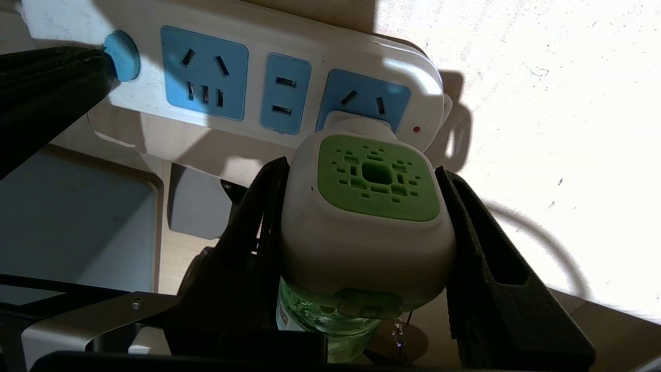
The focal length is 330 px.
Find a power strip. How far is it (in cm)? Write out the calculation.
Location: (251, 68)
Opposite edges: (24, 17), (445, 116)
Span in pixels = √((445 - 24)² + (116 - 17)²) = 432 px
Physical span ≈ 18.4 cm
Depth = focal length × physical span / span in pixels = 330 × 18.4 / 432 = 14.1 cm
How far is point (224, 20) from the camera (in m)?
0.132
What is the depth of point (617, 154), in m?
0.179
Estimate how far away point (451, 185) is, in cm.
10.6
